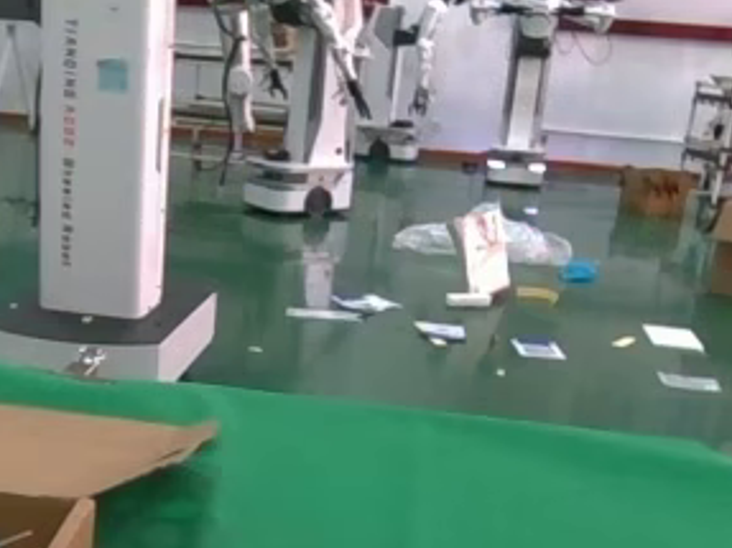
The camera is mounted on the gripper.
Along the camera's viewing axis, pixel (x=460, y=347) is 11.7 ft out.
From the lens, pixel (x=294, y=113) is about 17.8 ft away.
Along the camera's viewing axis, pixel (x=534, y=388) is 10.7 ft out.
Looking through the camera, pixel (x=651, y=393) is about 10.9 ft away.
Pixel (x=442, y=131) has a depth from the camera of 23.5 ft.
